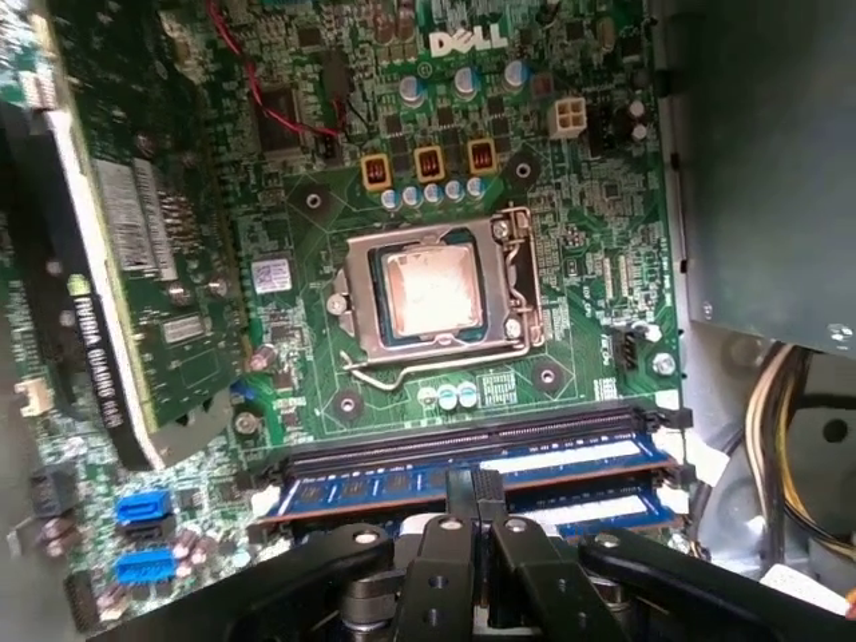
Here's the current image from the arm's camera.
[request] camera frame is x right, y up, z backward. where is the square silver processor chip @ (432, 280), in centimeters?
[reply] [0.1, 1.6, -18.7]
